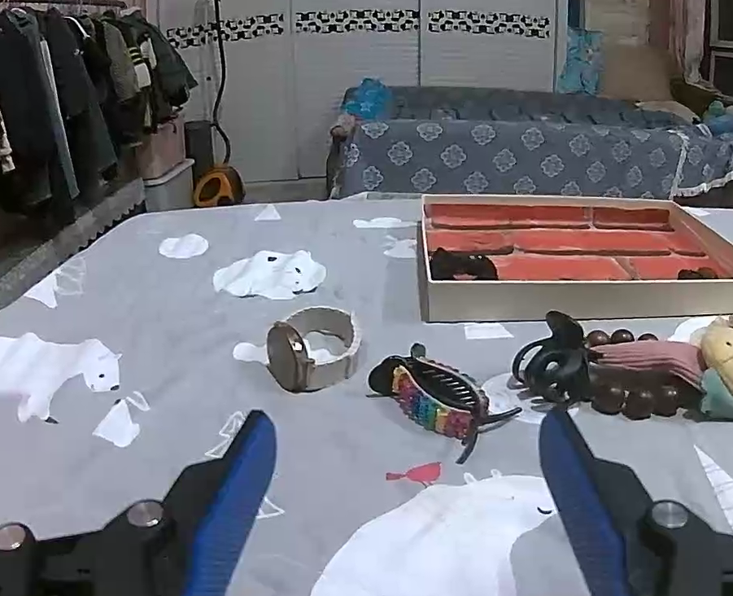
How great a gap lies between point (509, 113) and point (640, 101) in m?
1.325

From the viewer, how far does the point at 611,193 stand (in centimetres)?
165.4

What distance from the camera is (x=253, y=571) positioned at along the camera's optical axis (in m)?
0.196

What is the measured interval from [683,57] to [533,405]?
12.283 ft

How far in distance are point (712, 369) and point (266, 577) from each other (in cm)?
27.2

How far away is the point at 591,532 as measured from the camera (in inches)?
2.99

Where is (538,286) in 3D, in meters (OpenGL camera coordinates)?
(0.132, 0.009, -0.368)

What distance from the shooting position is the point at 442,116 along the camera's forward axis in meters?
2.704

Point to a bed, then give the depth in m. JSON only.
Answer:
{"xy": [525, 151], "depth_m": 1.605}

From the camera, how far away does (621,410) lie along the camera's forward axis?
0.274m

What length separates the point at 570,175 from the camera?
64.28 inches

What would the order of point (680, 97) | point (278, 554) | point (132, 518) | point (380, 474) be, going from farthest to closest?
point (680, 97), point (380, 474), point (278, 554), point (132, 518)

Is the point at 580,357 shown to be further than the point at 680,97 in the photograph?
No

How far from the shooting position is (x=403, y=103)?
293.8 centimetres

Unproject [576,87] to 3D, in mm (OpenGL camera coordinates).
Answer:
(1546, 1570, -3265)

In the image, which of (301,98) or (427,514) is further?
(301,98)

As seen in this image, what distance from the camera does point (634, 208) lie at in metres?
0.563

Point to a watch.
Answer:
(312,348)

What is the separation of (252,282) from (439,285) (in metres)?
0.182
